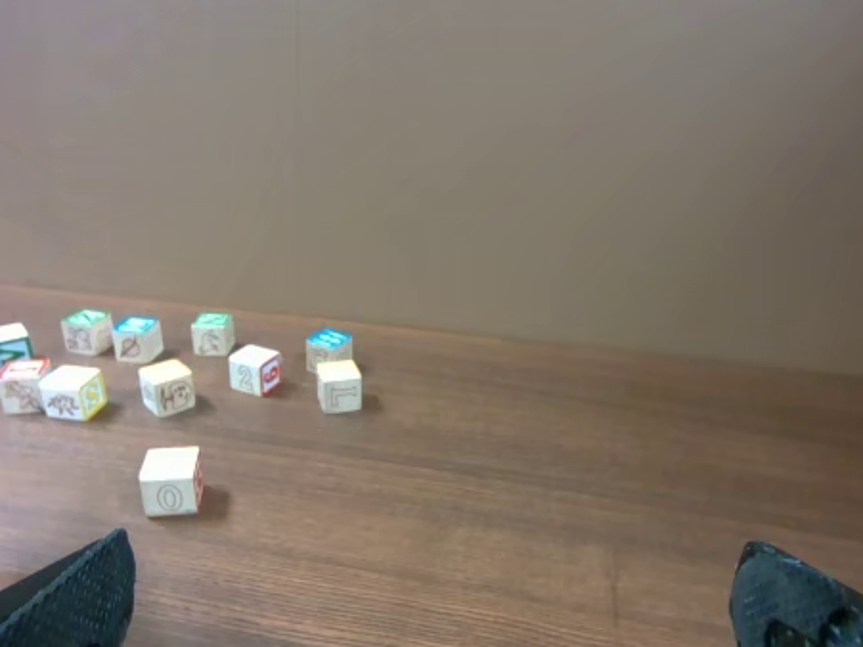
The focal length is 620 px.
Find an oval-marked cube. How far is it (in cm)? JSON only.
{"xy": [71, 391], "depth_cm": 44.6}
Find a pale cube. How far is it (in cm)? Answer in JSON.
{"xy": [169, 475], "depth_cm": 35.9}
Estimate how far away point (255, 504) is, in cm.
38.5
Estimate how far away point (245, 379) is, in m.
0.501
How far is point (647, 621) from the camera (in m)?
0.318
